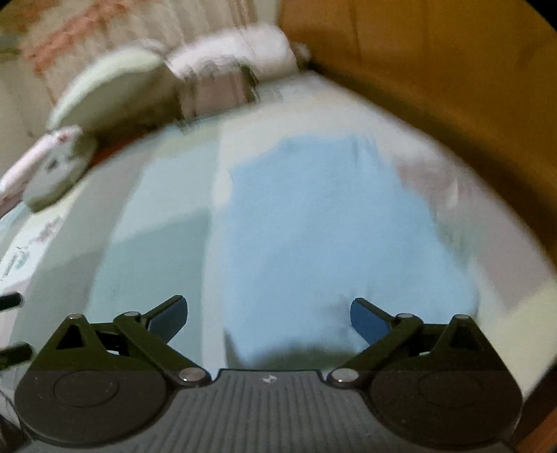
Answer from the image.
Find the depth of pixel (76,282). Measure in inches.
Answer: 11.3
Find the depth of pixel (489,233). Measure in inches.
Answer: 7.2
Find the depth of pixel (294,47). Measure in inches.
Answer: 28.8
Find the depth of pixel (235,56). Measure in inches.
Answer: 25.8
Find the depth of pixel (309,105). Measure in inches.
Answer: 20.6
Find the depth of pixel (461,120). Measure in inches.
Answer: 8.6
